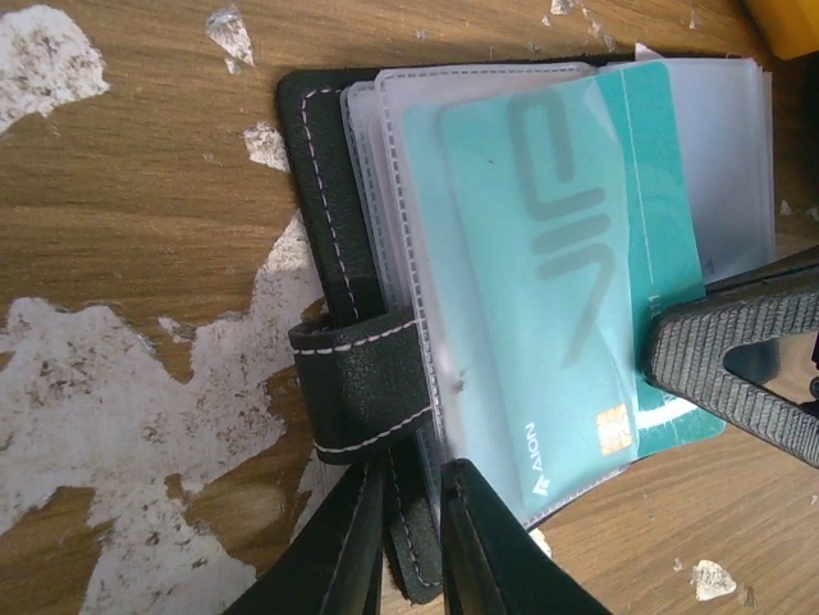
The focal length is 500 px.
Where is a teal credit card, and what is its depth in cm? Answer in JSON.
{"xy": [550, 188], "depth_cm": 9.6}
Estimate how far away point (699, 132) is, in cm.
14.0
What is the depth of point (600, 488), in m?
0.135
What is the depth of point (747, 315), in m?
0.103
